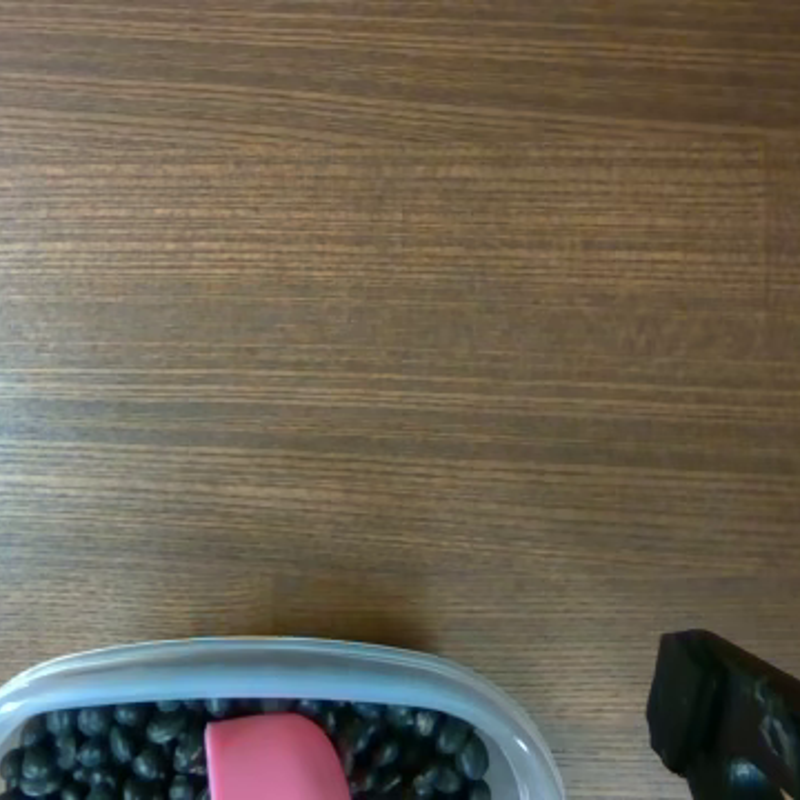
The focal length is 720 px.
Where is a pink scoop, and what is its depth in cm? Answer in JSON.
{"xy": [274, 763], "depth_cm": 18.7}
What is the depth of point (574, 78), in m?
0.247
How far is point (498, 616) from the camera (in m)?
0.247
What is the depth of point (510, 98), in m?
0.247
